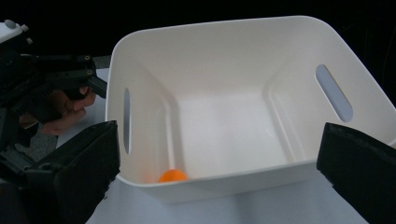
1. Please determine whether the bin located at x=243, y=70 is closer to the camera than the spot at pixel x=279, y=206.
No
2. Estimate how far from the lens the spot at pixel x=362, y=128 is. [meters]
0.217 meters
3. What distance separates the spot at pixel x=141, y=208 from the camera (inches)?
10.8 inches
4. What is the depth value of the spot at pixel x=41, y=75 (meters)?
0.214 meters
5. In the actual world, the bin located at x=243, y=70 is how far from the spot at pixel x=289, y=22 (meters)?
0.093 meters
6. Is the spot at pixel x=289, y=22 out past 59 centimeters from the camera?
No
